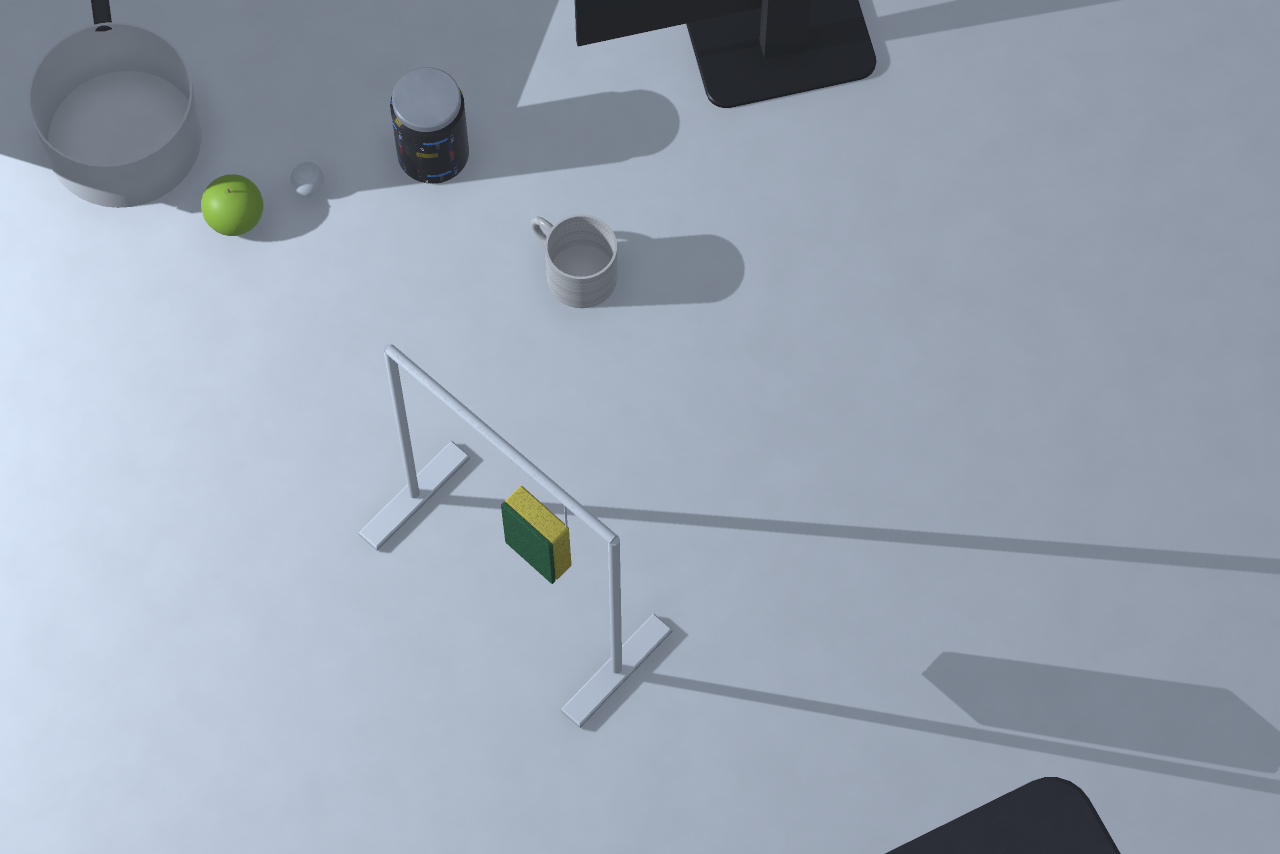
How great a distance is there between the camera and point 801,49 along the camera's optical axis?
412.9 centimetres

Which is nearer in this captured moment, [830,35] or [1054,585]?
[1054,585]

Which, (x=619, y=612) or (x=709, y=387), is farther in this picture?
(x=709, y=387)

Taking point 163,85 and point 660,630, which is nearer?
point 660,630

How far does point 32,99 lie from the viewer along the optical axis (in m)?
3.999

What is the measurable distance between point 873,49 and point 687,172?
29.0cm

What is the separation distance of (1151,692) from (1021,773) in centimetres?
18.4

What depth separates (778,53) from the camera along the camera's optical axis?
162.36 inches

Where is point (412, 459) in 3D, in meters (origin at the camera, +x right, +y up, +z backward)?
(-0.263, -0.038, -3.788)

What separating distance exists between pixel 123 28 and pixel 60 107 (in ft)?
0.482

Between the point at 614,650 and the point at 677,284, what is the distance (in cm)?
51.9

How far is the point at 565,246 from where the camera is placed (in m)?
4.022

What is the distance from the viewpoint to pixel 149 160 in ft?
13.010

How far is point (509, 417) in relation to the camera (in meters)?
3.945

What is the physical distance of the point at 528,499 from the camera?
3.533 metres

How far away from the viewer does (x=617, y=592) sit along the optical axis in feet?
11.665

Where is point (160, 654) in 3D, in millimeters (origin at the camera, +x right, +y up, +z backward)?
(-560, -266, -3828)

